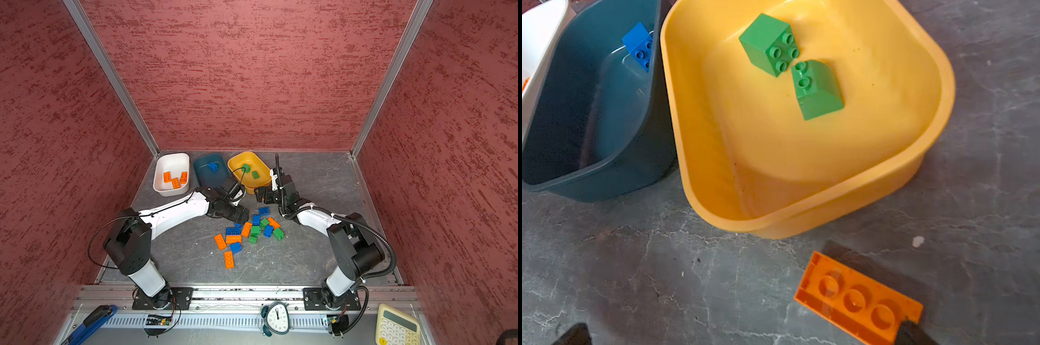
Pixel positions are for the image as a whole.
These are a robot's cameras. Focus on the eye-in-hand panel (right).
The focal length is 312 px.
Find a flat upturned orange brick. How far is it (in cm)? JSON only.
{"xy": [858, 304], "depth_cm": 18.1}
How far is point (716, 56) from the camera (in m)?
0.334
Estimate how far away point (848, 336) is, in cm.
18.6
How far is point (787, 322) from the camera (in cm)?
20.4
